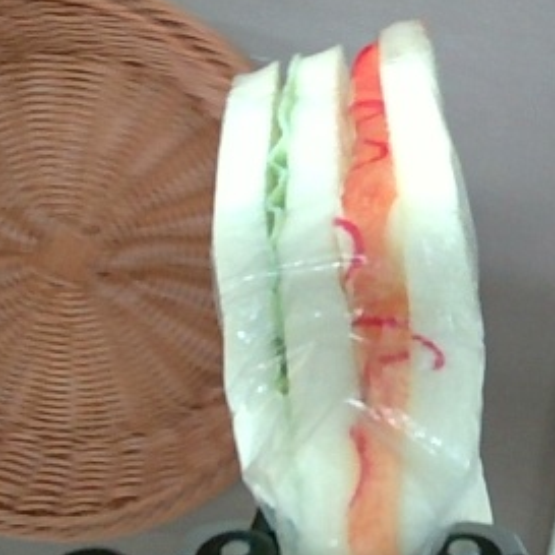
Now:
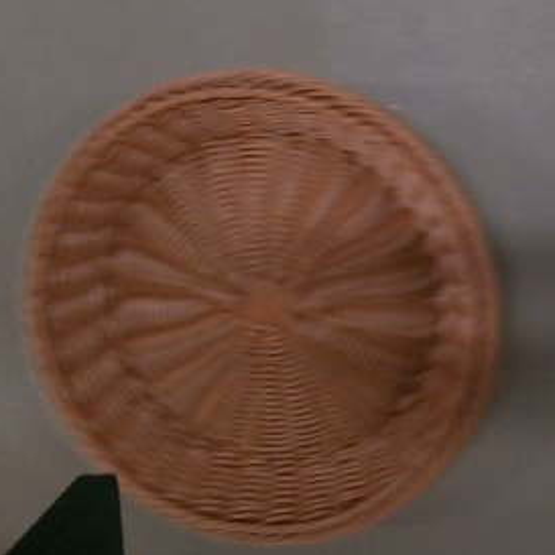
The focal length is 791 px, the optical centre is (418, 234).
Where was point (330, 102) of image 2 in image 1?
[174, 29]
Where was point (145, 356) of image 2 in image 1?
out of view
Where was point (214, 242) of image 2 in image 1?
[19, 172]
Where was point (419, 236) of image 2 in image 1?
hidden
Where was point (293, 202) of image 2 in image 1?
[121, 142]
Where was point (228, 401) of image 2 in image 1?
[4, 360]
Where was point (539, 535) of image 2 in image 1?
out of view
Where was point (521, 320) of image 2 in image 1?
hidden
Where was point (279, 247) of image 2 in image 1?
[95, 191]
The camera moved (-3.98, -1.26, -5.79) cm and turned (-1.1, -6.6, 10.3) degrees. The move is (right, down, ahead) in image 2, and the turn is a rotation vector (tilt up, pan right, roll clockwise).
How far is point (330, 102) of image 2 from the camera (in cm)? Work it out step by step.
Same point in image 1: (174, 29)
Lens distortion: small
Without the rotation = (174, 29) rotated by (1.1, 6.6, -10.3) degrees = (237, 57)
Parallax in x = 237 - 330 = -93 px
Pixels from centre = 237 - 418 = -181 px
Depth = (focal length · move right - pixels from centre · move ahead) / parallax = (791 · (-3.98) - (-181) · (-5.79)) / (-93) = (-3148.18 - 1047.99) / (-93) = -4196.17 / (-93) = 45.1 cm
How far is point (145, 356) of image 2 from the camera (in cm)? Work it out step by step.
Same point in image 1: out of view, so can't triangulate
Estimated depth ≈ 52.9 cm
